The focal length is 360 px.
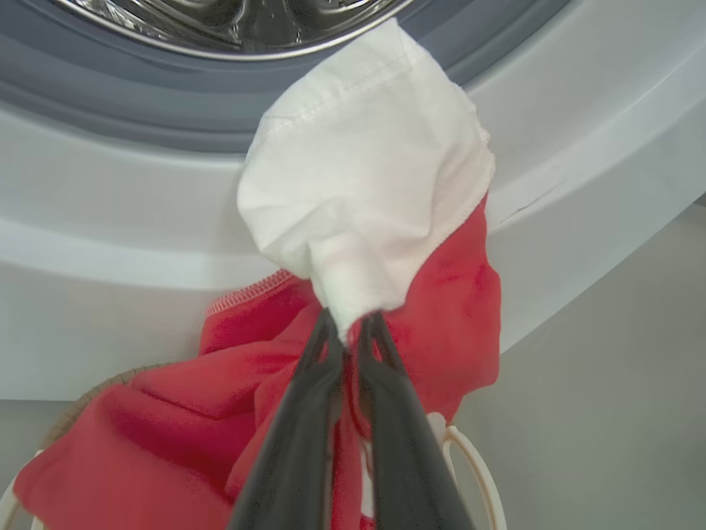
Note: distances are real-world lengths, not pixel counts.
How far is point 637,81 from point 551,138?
0.040 metres

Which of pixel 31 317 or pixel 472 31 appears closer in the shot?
pixel 472 31

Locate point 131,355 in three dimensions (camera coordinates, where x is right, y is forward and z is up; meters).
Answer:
(-0.159, 0.254, -0.065)

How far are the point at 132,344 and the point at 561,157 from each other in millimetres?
284

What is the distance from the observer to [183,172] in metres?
0.162

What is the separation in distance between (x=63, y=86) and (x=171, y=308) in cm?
12.9

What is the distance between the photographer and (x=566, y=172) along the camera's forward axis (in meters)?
0.177

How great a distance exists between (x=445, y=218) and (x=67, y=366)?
0.286 metres

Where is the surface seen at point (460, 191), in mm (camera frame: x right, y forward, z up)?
(42, 142, 29)

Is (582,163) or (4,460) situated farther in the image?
(4,460)

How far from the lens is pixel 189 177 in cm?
16.5

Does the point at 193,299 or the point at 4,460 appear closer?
the point at 193,299

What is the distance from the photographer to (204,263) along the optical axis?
20.7 cm

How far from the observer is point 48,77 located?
15.2 cm

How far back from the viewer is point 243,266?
210mm

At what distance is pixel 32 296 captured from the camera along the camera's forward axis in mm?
194

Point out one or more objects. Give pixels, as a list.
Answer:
- steel drum (232, 22)

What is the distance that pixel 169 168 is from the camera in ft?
0.524
